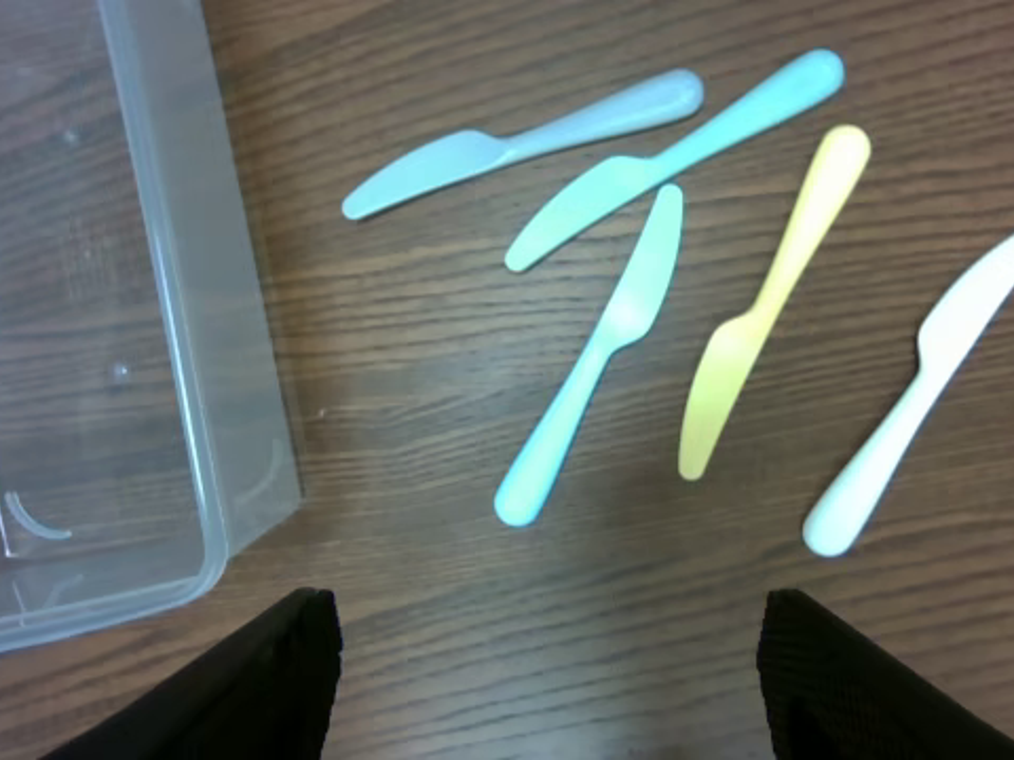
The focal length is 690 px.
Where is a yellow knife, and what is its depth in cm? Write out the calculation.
Position in the image: (846, 146)
Edges: (678, 460), (853, 127)
Size in the image = √((853 - 678)² + (460 - 127)²) = 376 px
Real size ≈ 16.8 cm
Distance from the camera = focal length × real size / size in the image = 690 × 16.8 / 376 = 30.8 cm
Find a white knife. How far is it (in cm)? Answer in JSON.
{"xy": [958, 319], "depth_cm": 30.4}
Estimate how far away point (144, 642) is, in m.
0.344
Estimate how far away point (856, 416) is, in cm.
31.2
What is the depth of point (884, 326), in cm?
31.0
